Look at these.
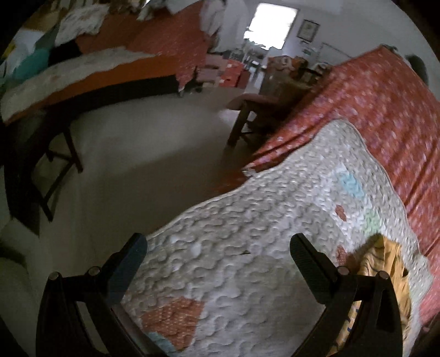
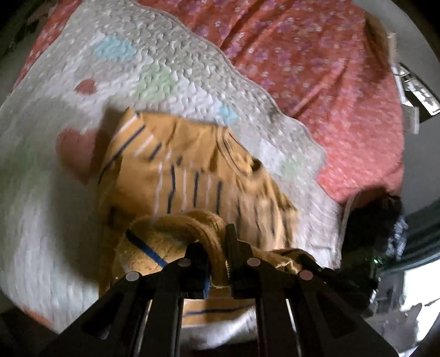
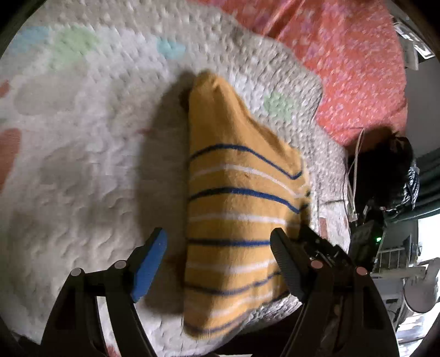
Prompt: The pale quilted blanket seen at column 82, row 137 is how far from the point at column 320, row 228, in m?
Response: The distance is about 0.463 metres.

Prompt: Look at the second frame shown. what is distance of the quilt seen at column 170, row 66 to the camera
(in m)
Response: 0.264 metres, roughly.

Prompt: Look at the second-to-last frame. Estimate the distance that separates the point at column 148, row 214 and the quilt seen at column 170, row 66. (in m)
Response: That's roughly 0.281 metres.

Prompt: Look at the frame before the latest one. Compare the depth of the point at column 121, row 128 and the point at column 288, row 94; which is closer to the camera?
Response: It looks like the point at column 121, row 128 is nearer.

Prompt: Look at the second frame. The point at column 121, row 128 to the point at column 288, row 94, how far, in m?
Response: Looks like 0.359 metres.

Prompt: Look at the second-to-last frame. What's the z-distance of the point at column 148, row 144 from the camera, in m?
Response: Around 0.225 metres.

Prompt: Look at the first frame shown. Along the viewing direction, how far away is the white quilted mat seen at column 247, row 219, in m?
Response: Approximately 0.241 metres.

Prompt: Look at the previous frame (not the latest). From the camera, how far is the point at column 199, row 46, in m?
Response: Its depth is about 0.250 metres.

